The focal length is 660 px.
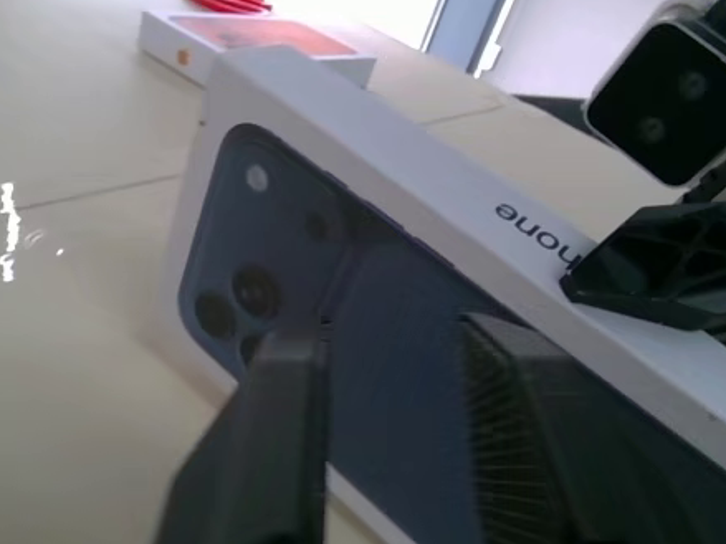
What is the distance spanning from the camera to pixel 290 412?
7.1 cm

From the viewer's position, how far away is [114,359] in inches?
8.31

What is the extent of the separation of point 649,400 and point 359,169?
0.08 metres

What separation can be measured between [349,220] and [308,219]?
0.49 inches

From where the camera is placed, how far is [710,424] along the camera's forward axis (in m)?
0.12

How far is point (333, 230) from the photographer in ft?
0.52

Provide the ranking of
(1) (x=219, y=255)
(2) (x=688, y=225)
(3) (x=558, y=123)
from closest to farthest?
(2) (x=688, y=225) < (1) (x=219, y=255) < (3) (x=558, y=123)

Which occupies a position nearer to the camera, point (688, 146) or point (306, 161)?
point (306, 161)

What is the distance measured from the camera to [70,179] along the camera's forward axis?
0.29 m

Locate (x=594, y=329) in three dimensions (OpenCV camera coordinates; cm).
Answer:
(4.5, 1.1, 12.9)

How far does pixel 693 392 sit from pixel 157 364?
0.16 m

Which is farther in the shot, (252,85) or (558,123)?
(558,123)

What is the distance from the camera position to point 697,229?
14.4 centimetres

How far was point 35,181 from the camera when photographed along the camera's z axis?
0.927 feet

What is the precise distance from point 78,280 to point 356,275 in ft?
0.42

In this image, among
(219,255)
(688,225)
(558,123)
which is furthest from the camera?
(558,123)

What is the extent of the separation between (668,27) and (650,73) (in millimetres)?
13

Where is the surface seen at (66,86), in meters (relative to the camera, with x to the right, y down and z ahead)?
(-0.173, -0.109, 0.373)

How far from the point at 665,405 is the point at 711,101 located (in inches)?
4.09

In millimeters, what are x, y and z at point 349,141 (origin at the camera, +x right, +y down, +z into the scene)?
(-3, -30, 151)

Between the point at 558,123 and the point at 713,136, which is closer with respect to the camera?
the point at 713,136

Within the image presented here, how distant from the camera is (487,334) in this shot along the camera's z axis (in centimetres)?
9.5

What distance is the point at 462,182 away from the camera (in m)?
0.15
